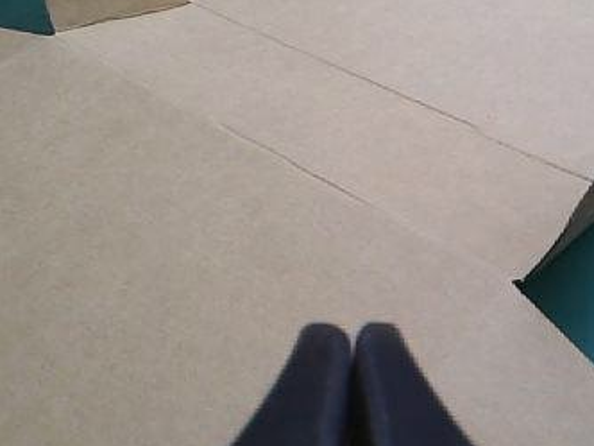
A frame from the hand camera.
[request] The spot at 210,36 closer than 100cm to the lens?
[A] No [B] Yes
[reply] [B]
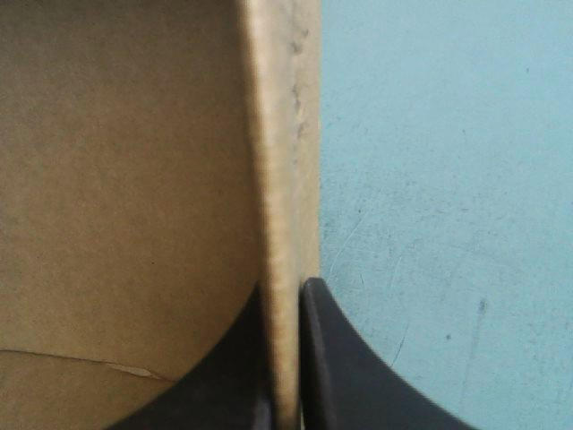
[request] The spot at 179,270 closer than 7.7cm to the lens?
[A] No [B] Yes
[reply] [A]
